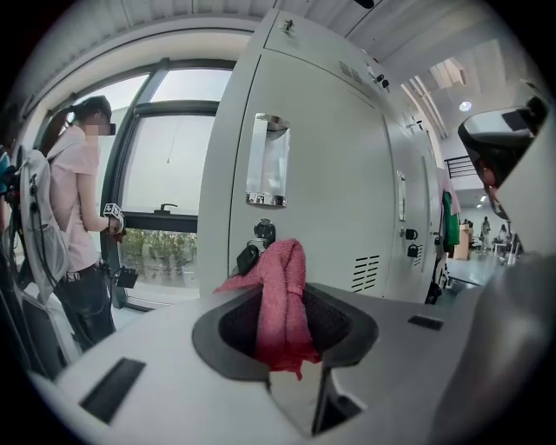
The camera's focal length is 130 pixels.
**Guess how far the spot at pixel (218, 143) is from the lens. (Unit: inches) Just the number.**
4.5

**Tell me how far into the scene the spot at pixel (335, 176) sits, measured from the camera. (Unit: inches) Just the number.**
6.3

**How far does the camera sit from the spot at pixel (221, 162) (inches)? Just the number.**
4.6

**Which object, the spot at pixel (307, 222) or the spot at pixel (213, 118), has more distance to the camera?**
spot at pixel (213, 118)

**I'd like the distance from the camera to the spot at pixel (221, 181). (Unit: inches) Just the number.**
4.6

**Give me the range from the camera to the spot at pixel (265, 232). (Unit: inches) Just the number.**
5.1

